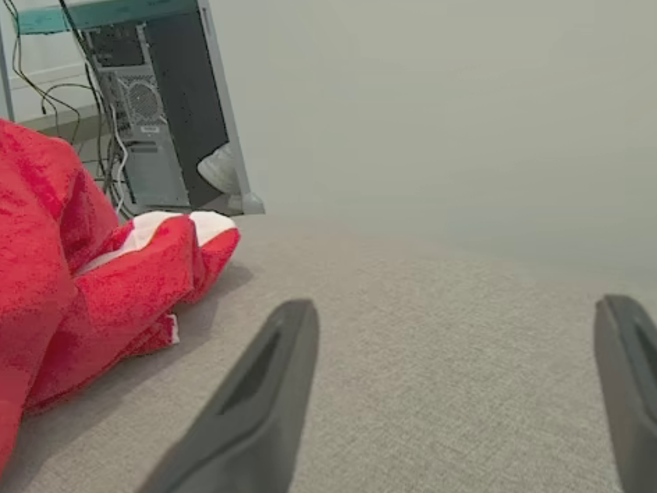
Operator: If you measured straight from the surface at 387,222 to the surface at 43,444 with a ruler, what would you get in centimetres? Leave out the unit.
Robot: 58.5
Operator: In this picture, how far from the camera is the surface at 43,444 in centimetres? Leave out the unit.
Robot: 31.6
Operator: The surface at 237,305 — depth in centimetres? Leave out the unit.
Robot: 40.6
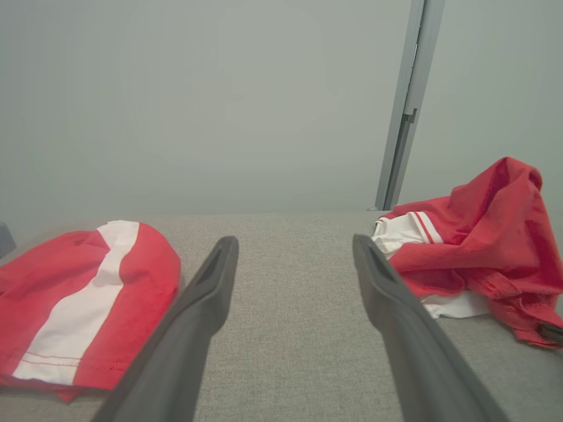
Operator: If you measured straight from the crumpled garment at pixel 488,246 to the surface at 370,303 with a ruler, what would you get in centimetres? Leave out the unit.
Robot: 20.1
Operator: In this picture, how far from the camera is the crumpled garment at pixel 488,246 in centimetres? Leave out the unit.
Robot: 22.2
Operator: The surface at 258,298 — depth in centimetres? Leave out the unit.
Robot: 27.0
